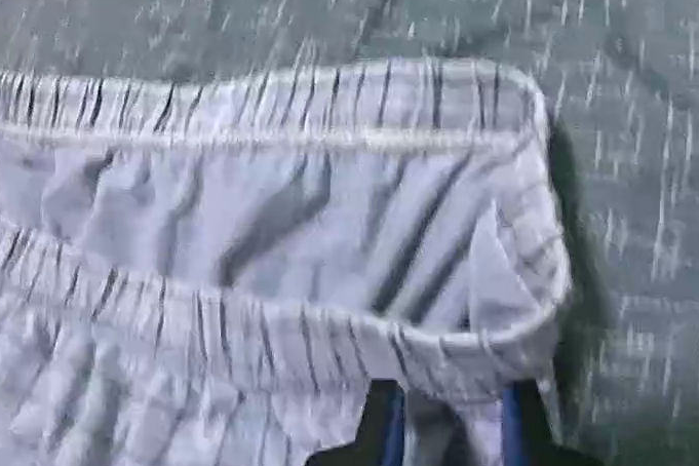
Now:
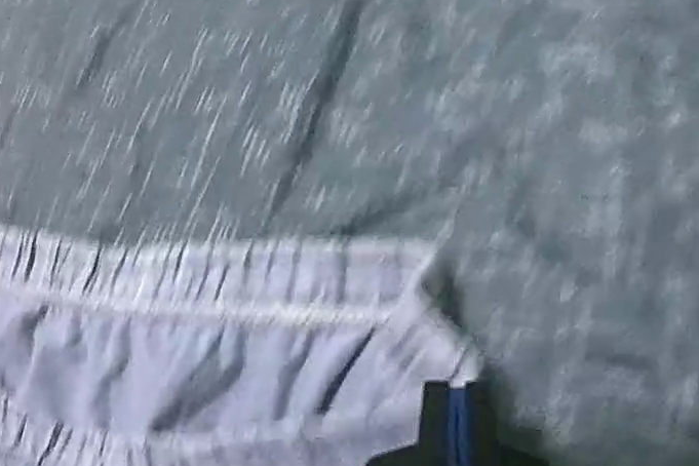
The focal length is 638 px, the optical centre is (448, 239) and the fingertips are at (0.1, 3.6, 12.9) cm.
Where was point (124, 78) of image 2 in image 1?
out of view
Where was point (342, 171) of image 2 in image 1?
[433, 5]
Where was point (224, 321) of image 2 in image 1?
[309, 148]
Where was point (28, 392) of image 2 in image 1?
[87, 238]
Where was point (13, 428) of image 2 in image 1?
[67, 277]
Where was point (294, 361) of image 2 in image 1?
[385, 186]
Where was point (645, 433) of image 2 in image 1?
out of view
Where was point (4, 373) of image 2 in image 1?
[60, 222]
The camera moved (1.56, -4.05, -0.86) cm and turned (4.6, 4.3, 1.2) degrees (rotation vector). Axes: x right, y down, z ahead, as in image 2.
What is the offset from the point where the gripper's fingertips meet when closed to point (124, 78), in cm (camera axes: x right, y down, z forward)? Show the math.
Same point in image 1: out of view, so can't triangulate
Depth ~ 26.5 cm
Right of the camera ~ -15.2 cm
Down from the camera ~ -7.6 cm
Offset = (right, down, depth) - fingertips = (-15.2, -7.6, 26.5) - (0.1, 3.6, 12.9) = (-15.3, -11.2, 13.6) cm
If I closed now, would that point be between the fingertips? no
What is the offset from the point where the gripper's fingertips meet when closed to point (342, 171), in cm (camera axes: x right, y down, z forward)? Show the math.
Same point in image 1: (433, 5)
Lens distortion: too large to triangulate
Depth ~ 23.4 cm
Right of the camera = (x - centre x) * depth / focal length = (342 - 448) * 23.4 / 638 = -3.9 cm
Down from the camera = (y - centre y) * depth / focal length = (171 - 239) * 23.4 / 638 = -2.5 cm
Offset = (right, down, depth) - fingertips = (-3.9, -2.5, 23.4) - (0.1, 3.6, 12.9) = (-4.0, -6.1, 10.5) cm
If I closed now, would that point be between the fingertips? no
